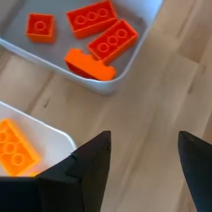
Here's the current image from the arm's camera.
left/right distance from the fingertips to the white bin at [45, 136]
=> Left: 119mm
Distance from the jaw tips to the white bin at [45, 136] along the approach axis?
=> 120mm
